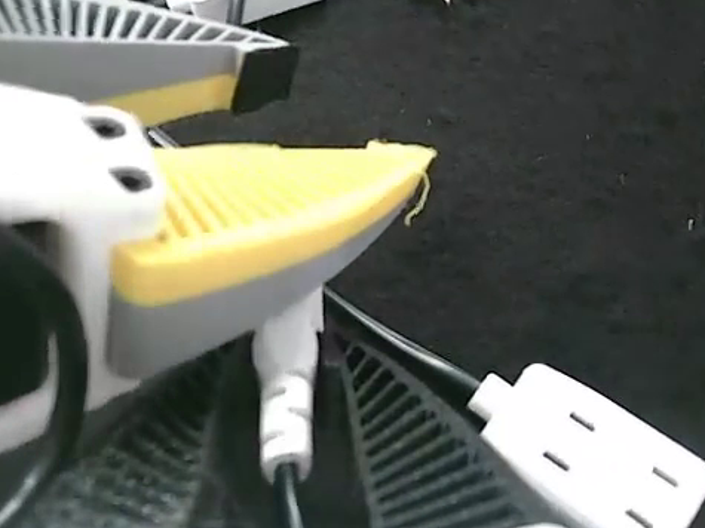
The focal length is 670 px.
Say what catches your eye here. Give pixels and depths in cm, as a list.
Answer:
- socket (597, 466): 16.3 cm
- held plug (282, 387): 11.4 cm

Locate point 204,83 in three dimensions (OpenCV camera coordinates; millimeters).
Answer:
(-29, -36, 133)

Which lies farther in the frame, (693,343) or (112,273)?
(693,343)

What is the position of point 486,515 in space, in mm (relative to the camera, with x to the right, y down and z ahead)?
(17, 32, 87)

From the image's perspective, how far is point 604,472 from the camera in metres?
0.162

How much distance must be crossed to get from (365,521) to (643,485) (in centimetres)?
10.1

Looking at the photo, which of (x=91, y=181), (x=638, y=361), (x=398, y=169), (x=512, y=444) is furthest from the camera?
(x=638, y=361)

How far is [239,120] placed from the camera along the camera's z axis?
0.228 meters

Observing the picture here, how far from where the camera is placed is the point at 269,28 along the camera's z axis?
24.1 centimetres

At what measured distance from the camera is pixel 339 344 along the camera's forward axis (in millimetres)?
126

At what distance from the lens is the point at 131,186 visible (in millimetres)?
80

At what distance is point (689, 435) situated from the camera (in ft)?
0.608

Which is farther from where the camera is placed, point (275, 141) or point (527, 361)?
point (275, 141)

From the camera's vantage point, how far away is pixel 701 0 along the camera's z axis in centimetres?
24.5

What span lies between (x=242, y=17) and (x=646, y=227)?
0.147 m

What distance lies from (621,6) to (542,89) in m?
0.048

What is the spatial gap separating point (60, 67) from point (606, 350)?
158mm

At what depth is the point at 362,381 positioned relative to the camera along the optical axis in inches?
4.45
